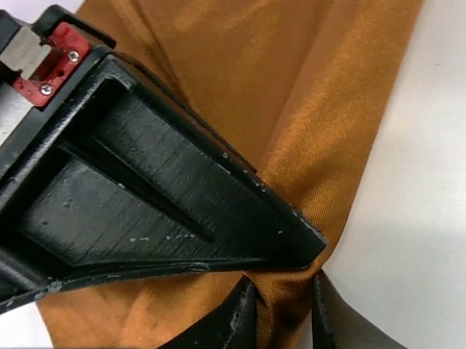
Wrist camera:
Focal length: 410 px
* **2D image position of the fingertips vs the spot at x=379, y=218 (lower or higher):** Lower
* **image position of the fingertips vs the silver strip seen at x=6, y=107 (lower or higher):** Lower
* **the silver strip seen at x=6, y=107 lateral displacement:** Left by 6.5cm
